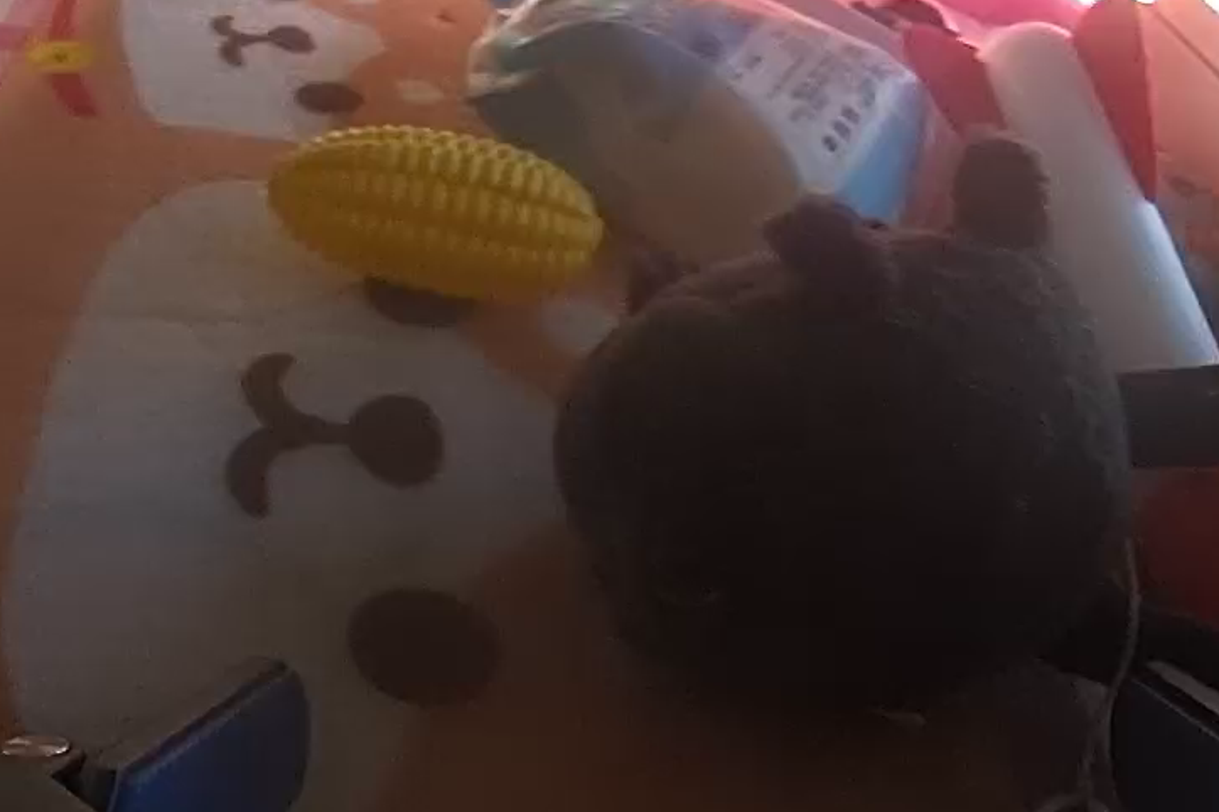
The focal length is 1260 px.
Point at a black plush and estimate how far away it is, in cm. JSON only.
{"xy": [850, 469], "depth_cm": 16.0}
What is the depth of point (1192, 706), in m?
0.118
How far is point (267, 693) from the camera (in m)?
0.123
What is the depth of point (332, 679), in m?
0.173
